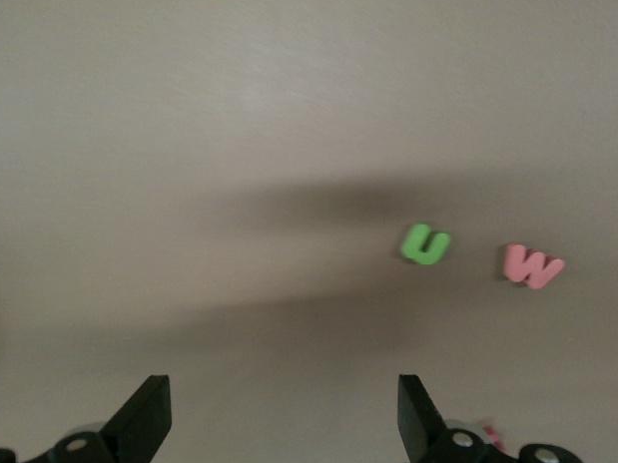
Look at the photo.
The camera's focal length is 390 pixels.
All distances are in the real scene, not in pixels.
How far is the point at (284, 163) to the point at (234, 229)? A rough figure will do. 54 mm
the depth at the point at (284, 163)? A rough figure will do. 243 mm
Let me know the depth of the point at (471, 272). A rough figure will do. 256 mm
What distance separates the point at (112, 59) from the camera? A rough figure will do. 231 mm
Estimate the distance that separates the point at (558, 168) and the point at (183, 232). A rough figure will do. 242 mm
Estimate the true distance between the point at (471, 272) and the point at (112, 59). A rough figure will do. 262 mm
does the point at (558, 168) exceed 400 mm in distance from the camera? no
